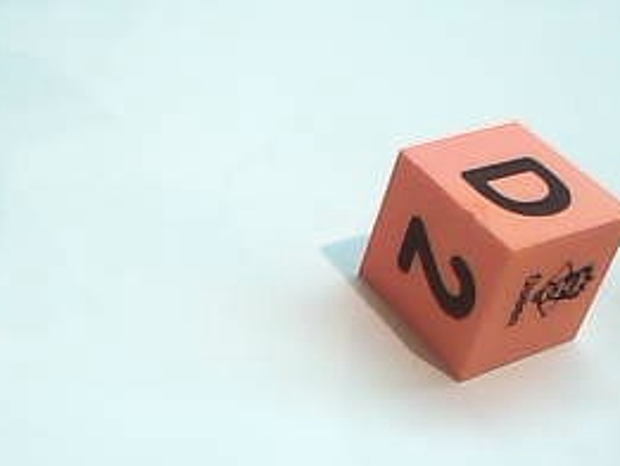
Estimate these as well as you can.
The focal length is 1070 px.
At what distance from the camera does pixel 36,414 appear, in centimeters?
28.1 centimeters, roughly.

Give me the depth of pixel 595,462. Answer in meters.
Depth: 0.317 meters.

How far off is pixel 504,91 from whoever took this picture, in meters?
The camera is 0.477 meters from pixel 504,91.

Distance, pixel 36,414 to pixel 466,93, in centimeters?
Best guess: 25.6 centimeters.

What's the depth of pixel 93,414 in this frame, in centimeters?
About 28.5 centimeters from the camera.

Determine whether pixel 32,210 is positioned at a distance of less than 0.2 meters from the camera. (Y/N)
N.

